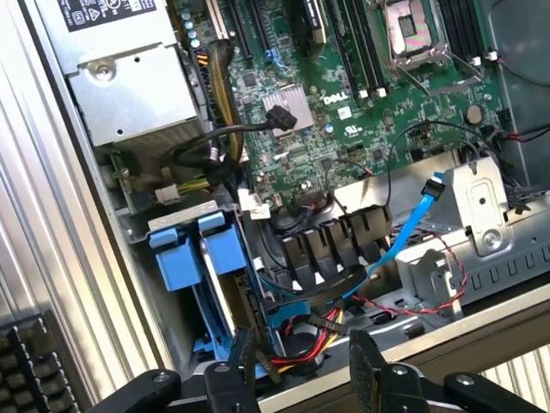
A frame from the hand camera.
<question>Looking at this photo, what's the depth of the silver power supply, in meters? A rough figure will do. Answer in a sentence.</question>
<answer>The depth at the silver power supply is 0.20 m.</answer>
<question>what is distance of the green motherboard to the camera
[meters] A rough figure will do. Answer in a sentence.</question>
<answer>The green motherboard appears at a camera distance of 0.36 m.</answer>
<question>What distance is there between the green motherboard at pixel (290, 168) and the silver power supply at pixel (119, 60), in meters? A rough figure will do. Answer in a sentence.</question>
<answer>Measured in 3D, the distance from the green motherboard at pixel (290, 168) to the silver power supply at pixel (119, 60) is 0.20 m.</answer>
